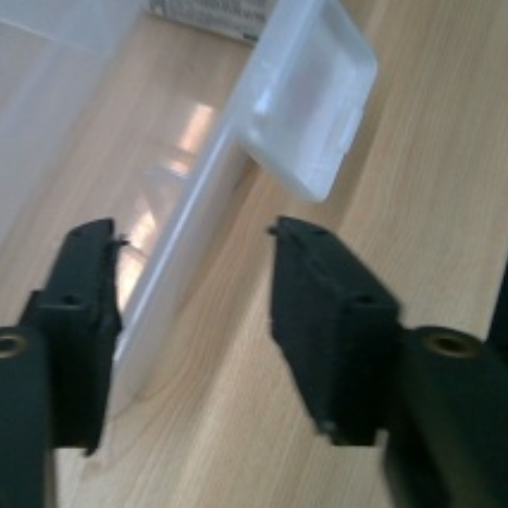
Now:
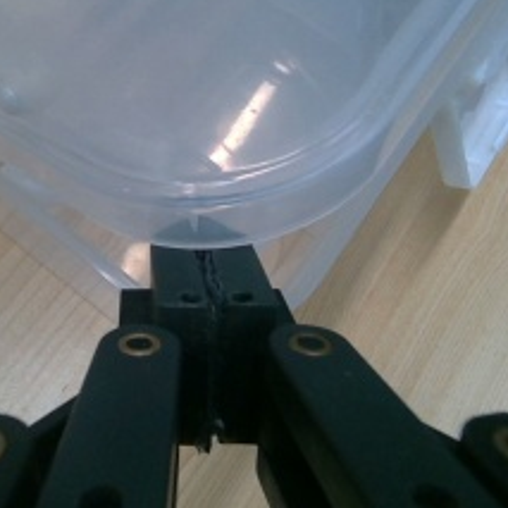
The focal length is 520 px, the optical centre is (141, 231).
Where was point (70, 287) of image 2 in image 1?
out of view
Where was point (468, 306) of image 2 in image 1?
hidden
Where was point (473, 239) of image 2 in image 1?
[369, 231]
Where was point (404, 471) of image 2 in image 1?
on the gripper
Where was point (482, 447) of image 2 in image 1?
on the gripper
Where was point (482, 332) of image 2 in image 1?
hidden
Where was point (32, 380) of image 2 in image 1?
out of view
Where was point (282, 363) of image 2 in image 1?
on the gripper
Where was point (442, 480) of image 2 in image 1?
on the gripper
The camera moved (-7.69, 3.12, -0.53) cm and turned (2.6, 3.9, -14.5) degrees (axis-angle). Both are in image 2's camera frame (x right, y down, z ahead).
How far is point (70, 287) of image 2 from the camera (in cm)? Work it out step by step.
Same point in image 1: out of view, so can't triangulate
Depth ~ 23.8 cm
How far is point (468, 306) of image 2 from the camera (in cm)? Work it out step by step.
Same point in image 1: hidden, so can't triangulate
Depth ~ 23.9 cm
